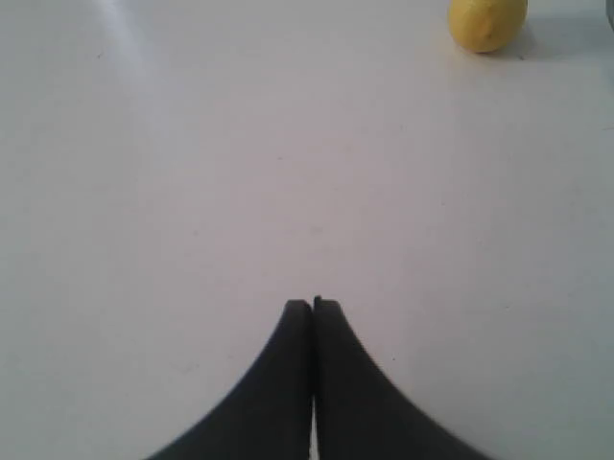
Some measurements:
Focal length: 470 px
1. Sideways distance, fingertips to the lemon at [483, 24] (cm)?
12.5 to the right
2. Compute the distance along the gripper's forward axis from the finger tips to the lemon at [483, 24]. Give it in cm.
26.5
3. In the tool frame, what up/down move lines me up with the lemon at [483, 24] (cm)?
7.6 up
